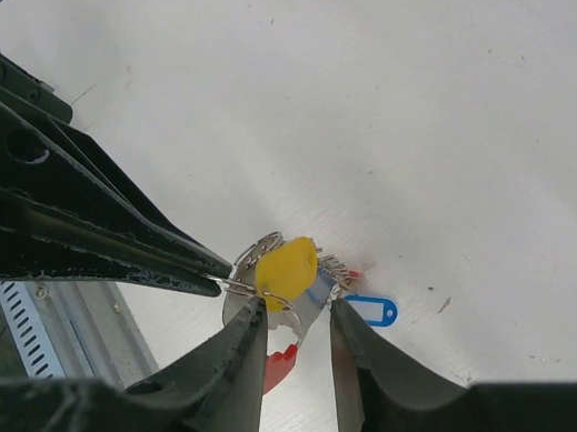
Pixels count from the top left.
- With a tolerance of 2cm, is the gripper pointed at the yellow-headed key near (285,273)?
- yes
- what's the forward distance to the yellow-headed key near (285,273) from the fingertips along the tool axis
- The yellow-headed key near (285,273): 2.0cm.
